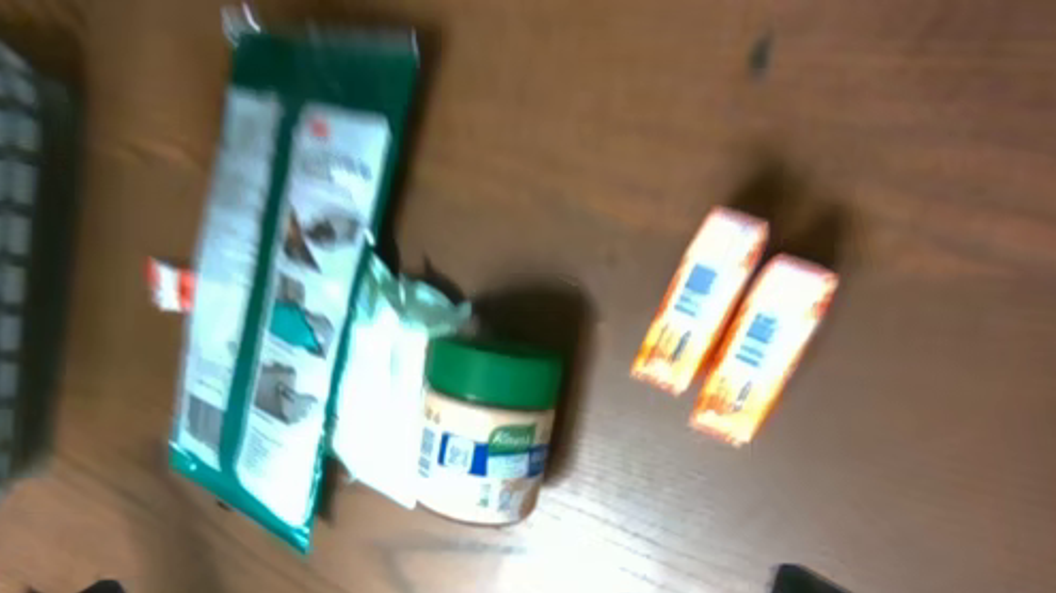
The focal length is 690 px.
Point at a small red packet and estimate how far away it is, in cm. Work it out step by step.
Pixel: (786, 306)
Edge pixels: (719, 435), (805, 263)
Apparent span = √((805 - 719)² + (435 - 263)²) = 192 px
Actual span ≈ 7.5 cm
Depth = focal length · actual span / apparent span = 690 · 7.5 / 192 = 27.0 cm
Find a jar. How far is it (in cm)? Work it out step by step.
Pixel: (491, 393)
Edge pixels: (468, 520), (498, 343)
Apparent span = √((498 - 468)² + (520 - 343)²) = 180 px
Actual span ≈ 8.5 cm
Depth = focal length · actual span / apparent span = 690 · 8.5 / 180 = 32.6 cm
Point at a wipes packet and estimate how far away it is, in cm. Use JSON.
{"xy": [321, 84], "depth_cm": 38.3}
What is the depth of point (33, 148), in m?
0.47
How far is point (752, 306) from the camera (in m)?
0.28
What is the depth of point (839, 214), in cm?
30.1
